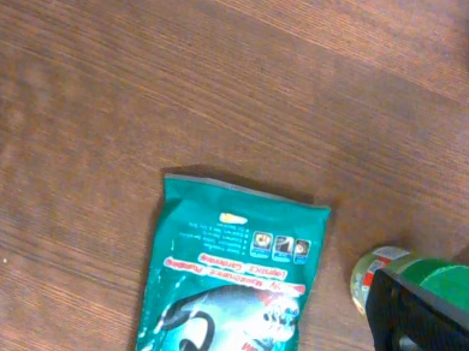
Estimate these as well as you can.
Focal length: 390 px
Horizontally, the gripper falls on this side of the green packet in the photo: left
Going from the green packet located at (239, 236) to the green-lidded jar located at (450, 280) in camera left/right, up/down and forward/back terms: 13.1 cm right, 1.9 cm down and 5.5 cm back.
